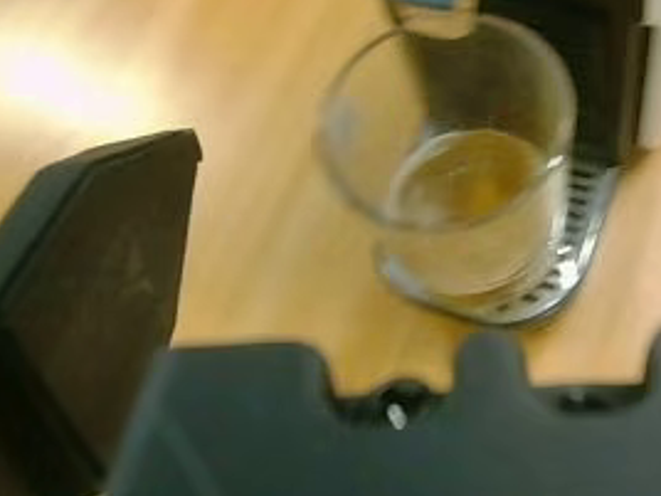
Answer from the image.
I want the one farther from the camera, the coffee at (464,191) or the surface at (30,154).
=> the surface at (30,154)
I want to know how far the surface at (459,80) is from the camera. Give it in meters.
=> 0.252 meters
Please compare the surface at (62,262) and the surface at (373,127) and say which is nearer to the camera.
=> the surface at (62,262)
